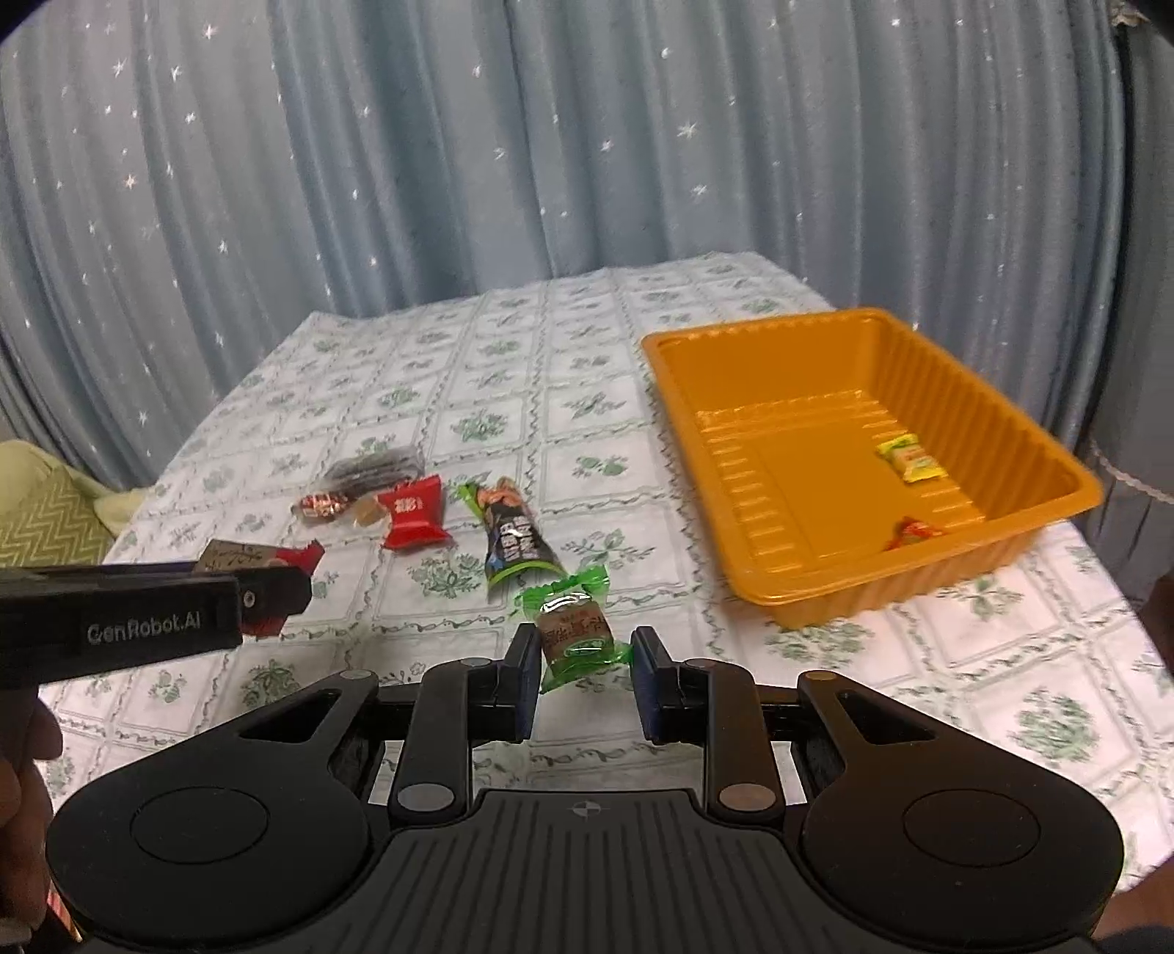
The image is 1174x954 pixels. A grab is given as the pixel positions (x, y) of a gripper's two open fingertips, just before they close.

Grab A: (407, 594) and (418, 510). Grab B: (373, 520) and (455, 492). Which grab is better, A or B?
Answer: B

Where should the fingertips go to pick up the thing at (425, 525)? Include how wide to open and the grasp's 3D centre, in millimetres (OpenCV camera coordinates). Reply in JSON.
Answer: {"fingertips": [[381, 534], [456, 515]], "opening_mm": 56, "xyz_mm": [-112, 11, 363]}

